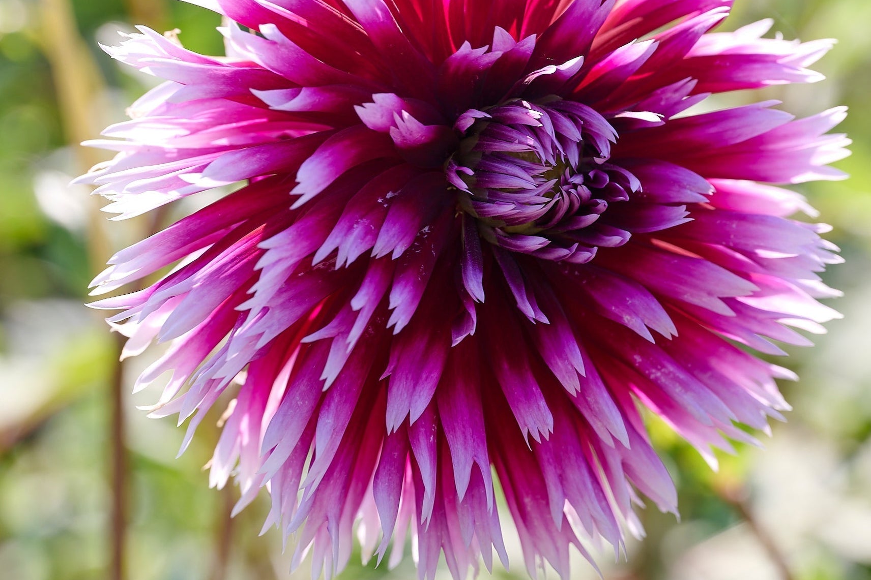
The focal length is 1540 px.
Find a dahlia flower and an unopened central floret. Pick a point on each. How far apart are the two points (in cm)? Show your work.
Dahlia flower: at (466, 197), depth: about 29.5 cm
Unopened central floret: at (540, 178), depth: about 28.7 cm
Gap in the image plane: about 1.4 cm
Depth gap = 29.5 - 28.7 = 0.8 cm
Straight-line distance = sqrt(gap in the image plane^2 + depth gap^2) = sqrt(1.4^2 + 0.8^2) = 1.6 cm
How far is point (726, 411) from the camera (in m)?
0.292
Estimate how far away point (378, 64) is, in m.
0.291
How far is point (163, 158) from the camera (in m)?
0.286
